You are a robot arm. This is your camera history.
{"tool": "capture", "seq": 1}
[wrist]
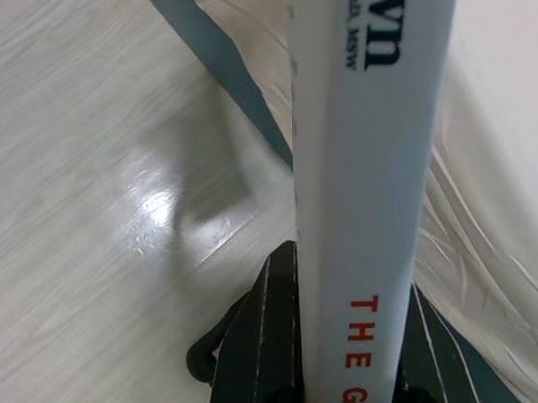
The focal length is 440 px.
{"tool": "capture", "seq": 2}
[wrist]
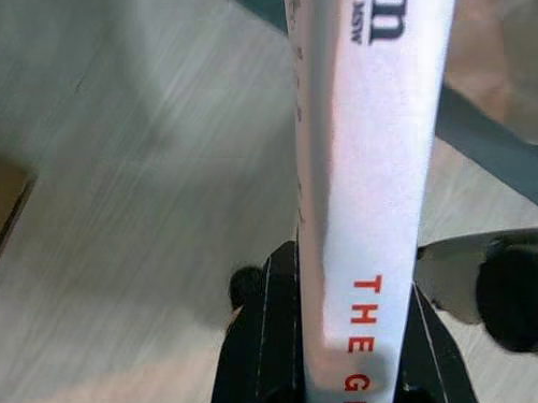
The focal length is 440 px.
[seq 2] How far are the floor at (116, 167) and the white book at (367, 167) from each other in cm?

Roughly 63.7 cm.

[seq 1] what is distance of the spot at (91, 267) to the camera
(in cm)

Maybe 61.8 cm.

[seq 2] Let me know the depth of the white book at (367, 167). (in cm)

5.4 cm.

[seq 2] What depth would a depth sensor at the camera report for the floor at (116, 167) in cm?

I'd estimate 64.5 cm.

